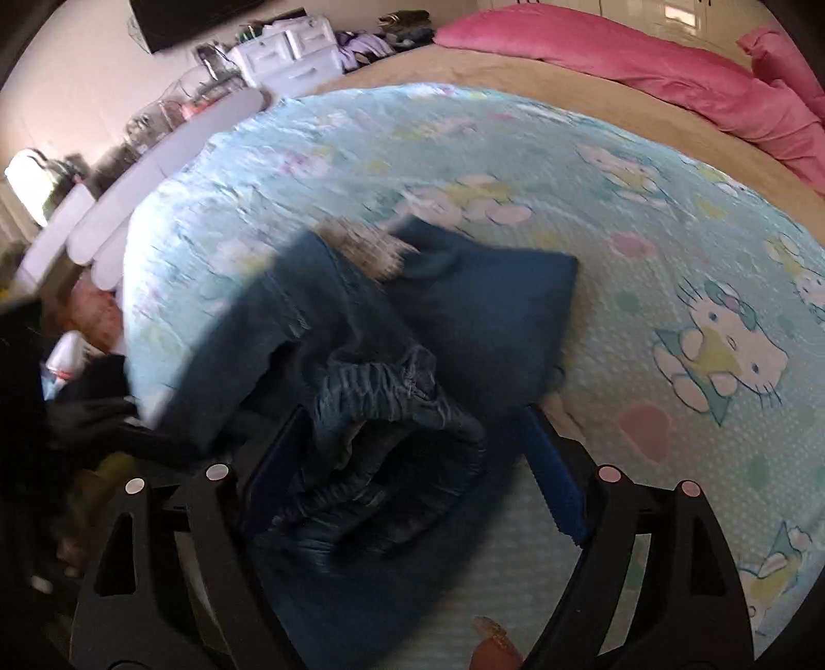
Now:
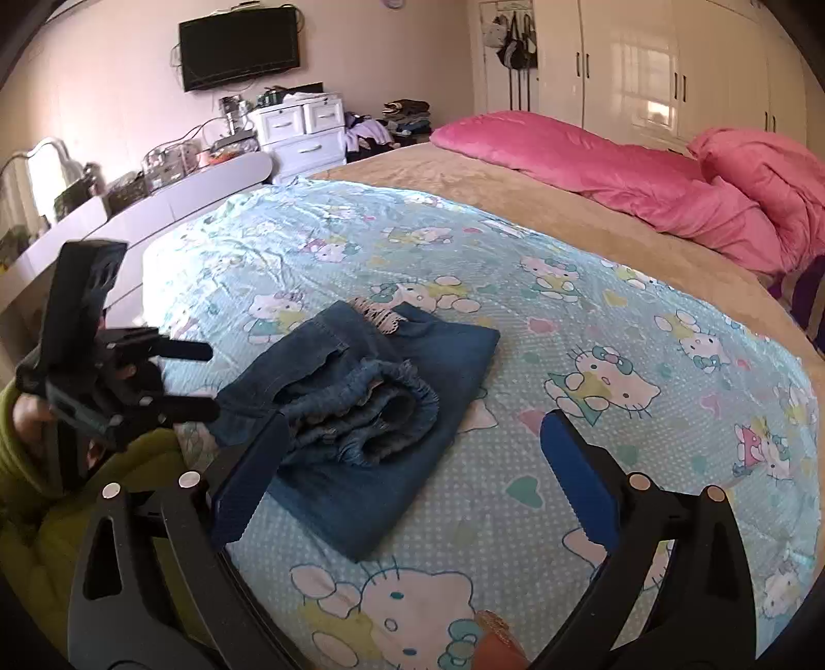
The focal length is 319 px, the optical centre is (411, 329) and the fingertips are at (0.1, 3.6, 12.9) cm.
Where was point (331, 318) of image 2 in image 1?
[292, 263]
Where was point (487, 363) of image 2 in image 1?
[561, 318]
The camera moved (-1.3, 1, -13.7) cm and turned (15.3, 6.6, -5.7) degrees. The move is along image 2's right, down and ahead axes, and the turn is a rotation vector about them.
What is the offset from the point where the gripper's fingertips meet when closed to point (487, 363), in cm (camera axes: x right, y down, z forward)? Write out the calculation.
Same point in image 1: (561, 318)
Lens distortion: small
Corrected for the turn = (561, 318) rotated by (-15.3, -6.6, 5.7) degrees = (518, 416)
Parallax in y = 416 - 363 = 53 px
Pixels from centre = 416 - 329 = 87 px
Depth = (focal length · move down - pixels from centre · move ahead) / parallax = (319 · 1 - 87 · (-13.7)) / 53 = (319 - (-1191.9)) / 53 = 1510.9 / 53 = 28.5 cm
Right of the camera = (x - centre x) · depth / focal length = (487 - 411) · 28.5 / 319 = 6.8 cm
Down from the camera = (y - centre y) · depth / focal length = (363 - 329) · 28.5 / 319 = 3.0 cm
Offset = (right, down, depth) - fingertips = (6.8, 3.0, 28.5) - (0.1, 3.6, 12.9) = (6.7, -0.6, 15.6) cm
Between the fingers? no
